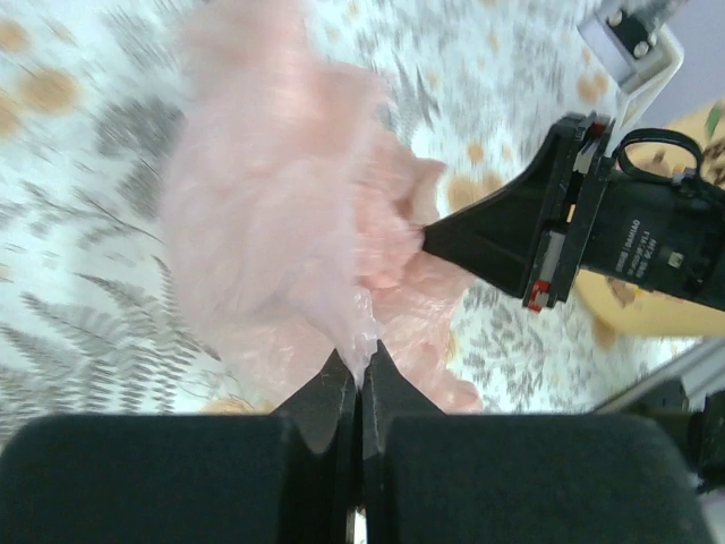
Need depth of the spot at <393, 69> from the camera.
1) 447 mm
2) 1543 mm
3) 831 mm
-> 1) 447 mm
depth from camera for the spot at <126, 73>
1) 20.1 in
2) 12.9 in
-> 2) 12.9 in
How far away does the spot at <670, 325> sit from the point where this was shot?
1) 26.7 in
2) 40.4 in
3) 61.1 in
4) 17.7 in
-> 4) 17.7 in
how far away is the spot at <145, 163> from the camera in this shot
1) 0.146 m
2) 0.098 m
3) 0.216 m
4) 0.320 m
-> 4) 0.320 m
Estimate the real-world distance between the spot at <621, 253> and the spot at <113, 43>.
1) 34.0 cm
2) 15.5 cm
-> 1) 34.0 cm
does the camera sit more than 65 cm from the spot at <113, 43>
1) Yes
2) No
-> 2) No
